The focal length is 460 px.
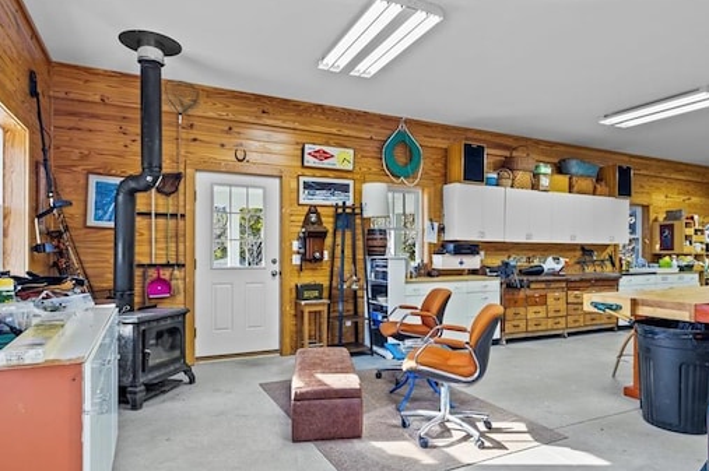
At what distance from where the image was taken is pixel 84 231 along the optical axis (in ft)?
14.6

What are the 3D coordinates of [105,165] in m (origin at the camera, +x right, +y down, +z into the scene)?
(-2.41, -0.67, 4.56)

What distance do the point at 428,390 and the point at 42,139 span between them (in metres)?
3.91

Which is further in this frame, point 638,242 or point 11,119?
point 638,242

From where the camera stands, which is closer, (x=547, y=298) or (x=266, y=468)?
(x=266, y=468)

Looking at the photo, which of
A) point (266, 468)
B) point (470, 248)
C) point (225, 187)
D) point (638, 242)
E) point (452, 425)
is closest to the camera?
point (266, 468)

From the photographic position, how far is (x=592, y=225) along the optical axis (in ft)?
22.9

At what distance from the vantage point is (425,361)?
299 cm

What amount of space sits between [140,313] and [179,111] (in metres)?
2.25

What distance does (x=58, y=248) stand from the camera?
409 centimetres

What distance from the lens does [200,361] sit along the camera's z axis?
194 inches

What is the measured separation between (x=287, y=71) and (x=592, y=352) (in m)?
4.73

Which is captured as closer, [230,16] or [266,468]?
[266,468]

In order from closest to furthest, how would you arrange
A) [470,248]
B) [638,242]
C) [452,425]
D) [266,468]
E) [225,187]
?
[266,468]
[452,425]
[225,187]
[470,248]
[638,242]

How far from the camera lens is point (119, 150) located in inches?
182

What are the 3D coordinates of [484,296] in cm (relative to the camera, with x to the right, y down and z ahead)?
(165, 78, 576)

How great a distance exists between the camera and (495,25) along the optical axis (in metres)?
3.50

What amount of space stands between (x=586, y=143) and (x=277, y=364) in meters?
5.72

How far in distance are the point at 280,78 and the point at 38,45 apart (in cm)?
202

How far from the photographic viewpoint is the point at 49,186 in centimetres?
383

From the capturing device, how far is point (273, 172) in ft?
17.2

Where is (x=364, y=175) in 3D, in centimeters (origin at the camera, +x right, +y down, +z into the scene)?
(13, -74, 573)

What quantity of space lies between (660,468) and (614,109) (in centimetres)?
429
